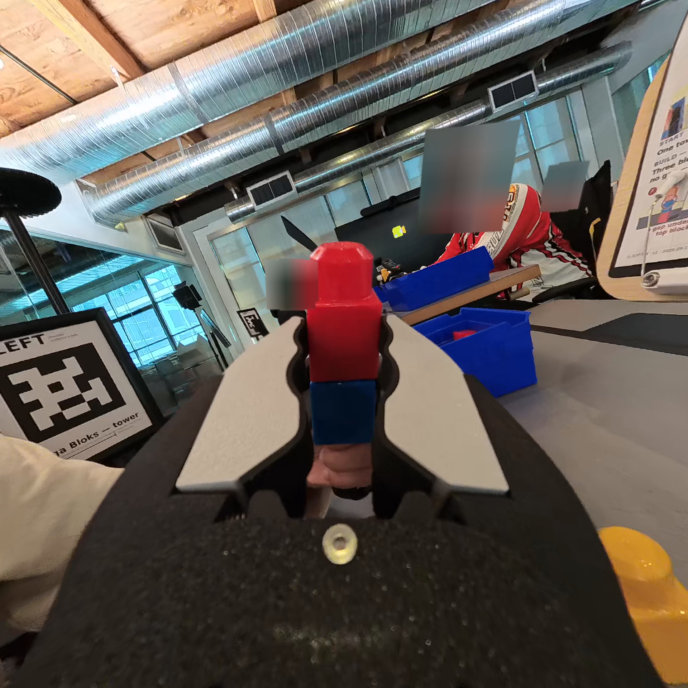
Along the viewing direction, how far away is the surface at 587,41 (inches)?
164.6 inches
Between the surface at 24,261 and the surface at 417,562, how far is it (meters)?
4.833 meters
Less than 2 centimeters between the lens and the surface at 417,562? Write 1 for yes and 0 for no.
0
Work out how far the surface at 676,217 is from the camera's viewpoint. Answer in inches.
9.2 inches
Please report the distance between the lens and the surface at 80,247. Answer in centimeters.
365.2 centimeters
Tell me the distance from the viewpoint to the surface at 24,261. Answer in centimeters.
319.4 centimeters
